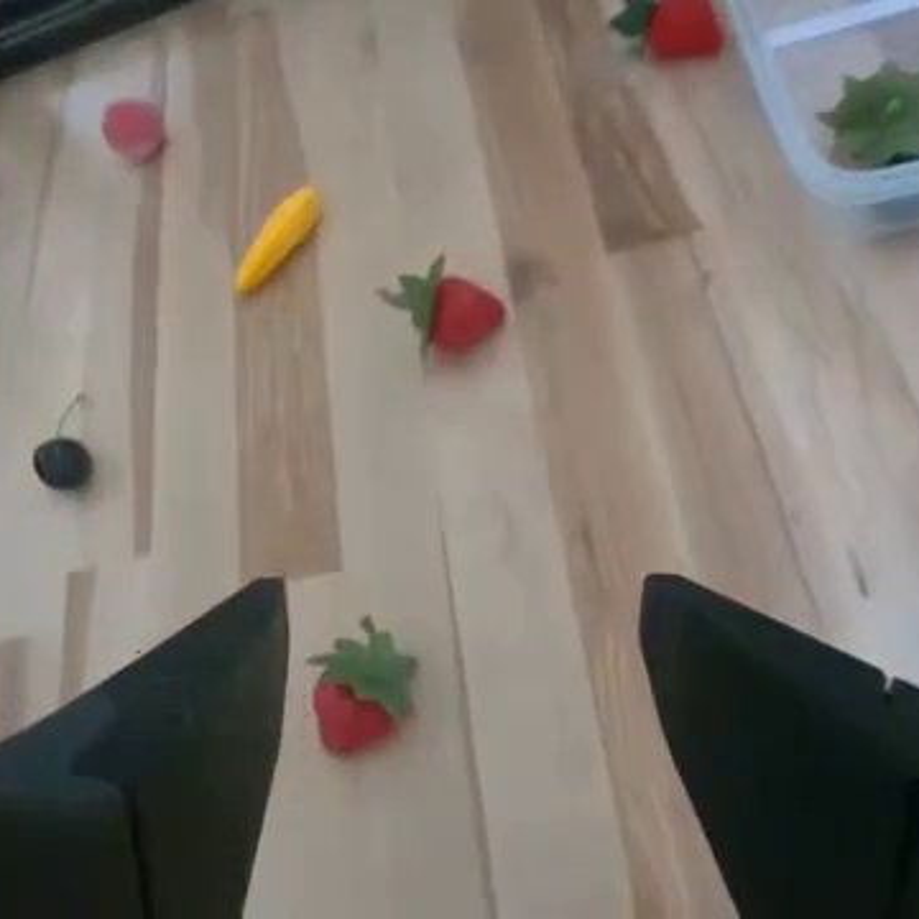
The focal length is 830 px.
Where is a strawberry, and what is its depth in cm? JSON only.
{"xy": [361, 693], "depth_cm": 29.1}
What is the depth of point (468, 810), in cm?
28.0
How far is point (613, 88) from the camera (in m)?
0.387
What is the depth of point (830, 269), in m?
0.317
